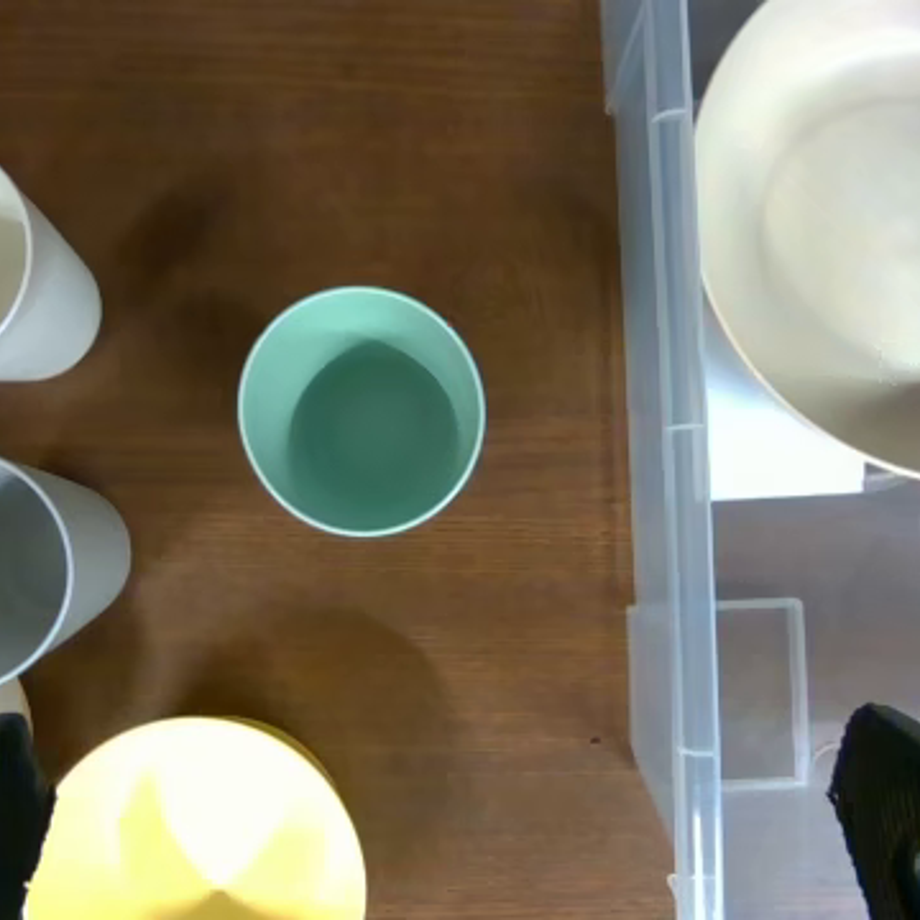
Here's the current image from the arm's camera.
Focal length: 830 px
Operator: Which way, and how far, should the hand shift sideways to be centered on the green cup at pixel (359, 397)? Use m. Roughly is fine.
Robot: 0.04 m left
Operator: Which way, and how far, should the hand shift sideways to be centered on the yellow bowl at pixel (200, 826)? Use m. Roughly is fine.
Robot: 0.10 m left
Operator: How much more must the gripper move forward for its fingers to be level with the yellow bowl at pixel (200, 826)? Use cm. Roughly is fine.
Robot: 16 cm
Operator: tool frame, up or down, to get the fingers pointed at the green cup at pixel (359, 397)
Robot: down
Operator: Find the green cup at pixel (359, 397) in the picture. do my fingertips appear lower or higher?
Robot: lower
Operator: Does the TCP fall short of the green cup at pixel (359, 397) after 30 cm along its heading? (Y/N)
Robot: N
